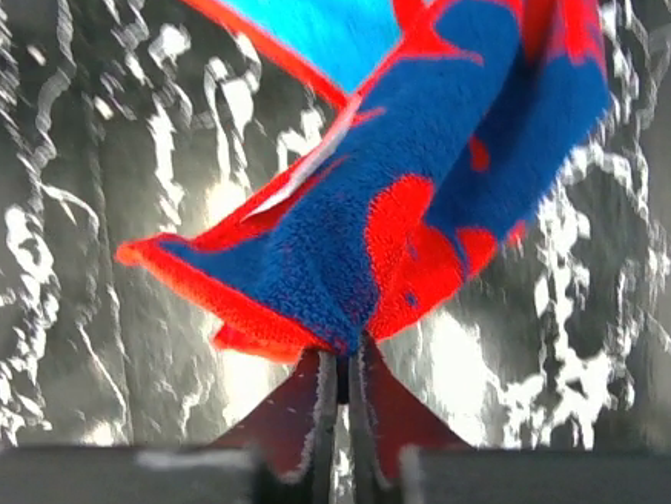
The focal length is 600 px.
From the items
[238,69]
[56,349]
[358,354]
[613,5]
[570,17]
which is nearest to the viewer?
[358,354]

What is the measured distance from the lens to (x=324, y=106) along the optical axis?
31.9 cm

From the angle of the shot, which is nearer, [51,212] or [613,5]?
[613,5]

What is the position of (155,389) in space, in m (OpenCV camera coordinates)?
(-0.109, 0.084, 0.367)

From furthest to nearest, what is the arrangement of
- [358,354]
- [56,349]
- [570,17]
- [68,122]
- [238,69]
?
[56,349]
[68,122]
[238,69]
[570,17]
[358,354]

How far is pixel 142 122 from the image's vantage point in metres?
0.339

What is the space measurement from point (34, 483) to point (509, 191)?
198 mm

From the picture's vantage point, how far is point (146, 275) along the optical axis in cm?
35.5

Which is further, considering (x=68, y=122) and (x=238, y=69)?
(x=68, y=122)

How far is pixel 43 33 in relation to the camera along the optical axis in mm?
341

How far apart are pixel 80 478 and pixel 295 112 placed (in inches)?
11.90

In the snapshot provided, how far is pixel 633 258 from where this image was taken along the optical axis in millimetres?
303

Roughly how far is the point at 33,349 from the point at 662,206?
1.223ft

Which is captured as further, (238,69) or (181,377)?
(181,377)

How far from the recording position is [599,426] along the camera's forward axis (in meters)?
0.321

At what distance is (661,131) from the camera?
0.291 meters

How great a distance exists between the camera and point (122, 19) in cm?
33.1

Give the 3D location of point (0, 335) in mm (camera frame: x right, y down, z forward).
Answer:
(-211, 53, 381)

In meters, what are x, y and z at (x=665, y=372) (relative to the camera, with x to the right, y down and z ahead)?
(0.174, 0.064, 0.310)

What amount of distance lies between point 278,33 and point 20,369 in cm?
26.3

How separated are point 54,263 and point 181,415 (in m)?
0.120

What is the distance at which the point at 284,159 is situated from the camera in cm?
32.8

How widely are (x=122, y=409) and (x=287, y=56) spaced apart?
235mm
